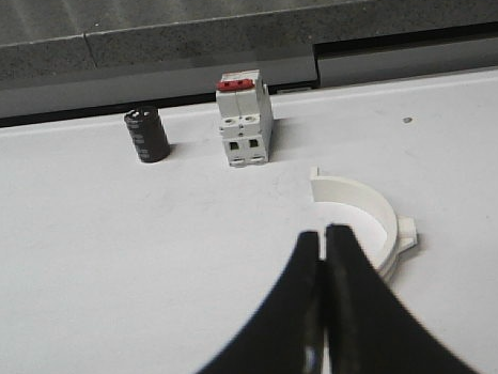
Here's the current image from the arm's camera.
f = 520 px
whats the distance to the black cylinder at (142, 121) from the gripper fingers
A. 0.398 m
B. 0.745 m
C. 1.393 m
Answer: A.
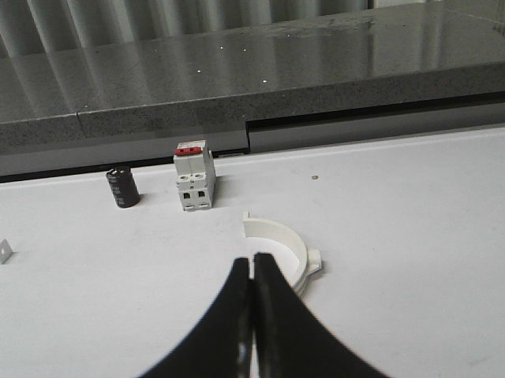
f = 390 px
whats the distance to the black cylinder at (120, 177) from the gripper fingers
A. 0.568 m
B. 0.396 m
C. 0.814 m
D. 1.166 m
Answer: B.
